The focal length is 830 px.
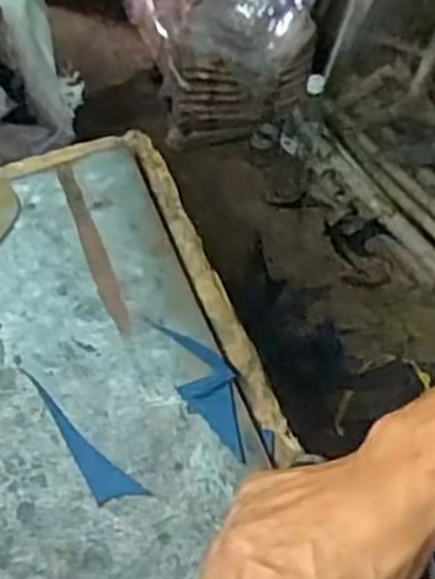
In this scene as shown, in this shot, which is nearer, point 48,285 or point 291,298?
point 48,285

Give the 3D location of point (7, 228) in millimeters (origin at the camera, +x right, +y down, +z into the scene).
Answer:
(-137, -40, 539)

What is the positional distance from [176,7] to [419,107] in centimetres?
56.6

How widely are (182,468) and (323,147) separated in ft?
4.79

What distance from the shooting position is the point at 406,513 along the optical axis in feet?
1.14

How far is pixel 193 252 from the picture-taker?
1.767 feet

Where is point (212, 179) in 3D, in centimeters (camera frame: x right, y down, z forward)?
(-1.2, -23.7, 182.5)

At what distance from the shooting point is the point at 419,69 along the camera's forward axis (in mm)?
1807

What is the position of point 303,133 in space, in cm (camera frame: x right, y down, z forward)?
(18.4, -33.5, 183.6)

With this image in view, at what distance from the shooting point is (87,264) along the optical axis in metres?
0.52

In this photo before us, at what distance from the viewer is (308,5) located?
1771mm

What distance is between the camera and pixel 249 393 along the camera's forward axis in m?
0.48

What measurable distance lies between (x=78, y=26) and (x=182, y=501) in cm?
177.8

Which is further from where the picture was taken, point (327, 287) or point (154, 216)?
point (327, 287)

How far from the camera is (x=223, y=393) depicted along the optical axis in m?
0.47

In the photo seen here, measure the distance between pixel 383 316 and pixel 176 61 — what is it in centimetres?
67.6

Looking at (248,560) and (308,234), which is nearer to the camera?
(248,560)

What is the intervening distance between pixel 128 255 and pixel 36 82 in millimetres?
578

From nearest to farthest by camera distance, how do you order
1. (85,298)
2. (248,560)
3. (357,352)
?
(248,560) < (85,298) < (357,352)

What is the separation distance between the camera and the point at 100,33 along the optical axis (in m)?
2.06

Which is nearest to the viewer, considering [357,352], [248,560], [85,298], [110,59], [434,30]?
[248,560]

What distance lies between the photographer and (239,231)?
5.781 feet

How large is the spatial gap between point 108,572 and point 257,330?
122.5cm
